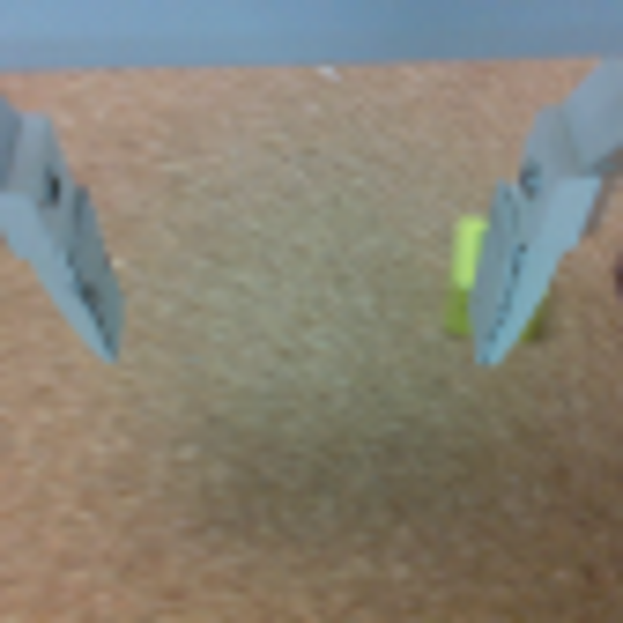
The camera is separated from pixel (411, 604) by 10.8 inches.
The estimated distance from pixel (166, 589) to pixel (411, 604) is 3.4 inches.
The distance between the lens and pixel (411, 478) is 11.7 inches.
